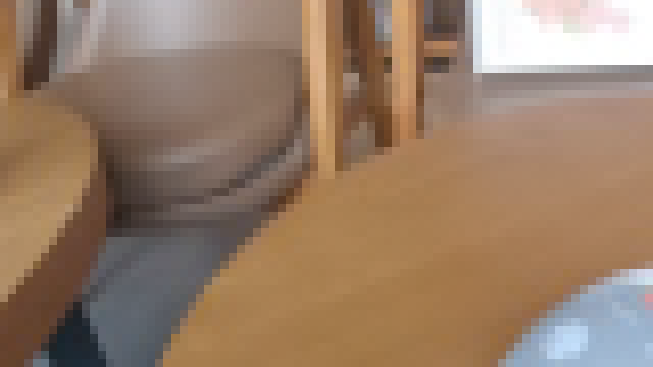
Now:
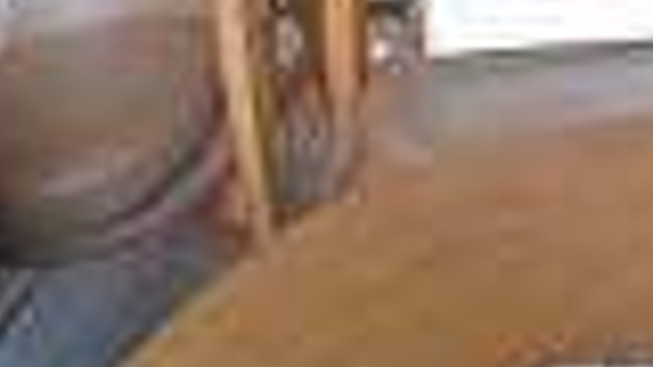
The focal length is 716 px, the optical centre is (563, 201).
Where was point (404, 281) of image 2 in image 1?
[471, 172]
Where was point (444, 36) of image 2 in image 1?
[489, 59]
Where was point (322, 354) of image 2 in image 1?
[418, 205]
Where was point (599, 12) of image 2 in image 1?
[613, 44]
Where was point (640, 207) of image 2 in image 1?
[629, 140]
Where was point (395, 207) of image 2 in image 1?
[464, 137]
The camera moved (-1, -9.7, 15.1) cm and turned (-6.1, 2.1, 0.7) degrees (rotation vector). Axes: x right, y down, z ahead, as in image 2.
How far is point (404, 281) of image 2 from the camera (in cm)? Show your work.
In image 1: (471, 172)
Lens distortion: small
Corrected for the turn = (471, 172) rotated by (6.1, -2.1, -0.7) degrees = (442, 96)
Parallax in y = 96 − 281 = -185 px
Pixels from centre = 96 − 201 = -105 px
Depth = (focal length × move down − pixels from centre × move ahead) ÷ parallax = (716 × (-9.7) − (-105) × 15.1) ÷ (-185) = (-6945.2 − (-1585.5)) ÷ (-185) = -5359.7 ÷ (-185) = 29.0 cm
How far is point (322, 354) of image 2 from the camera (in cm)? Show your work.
In image 1: (418, 205)
Lens distortion: too large to triangulate
Estimated depth ≈ 25.1 cm
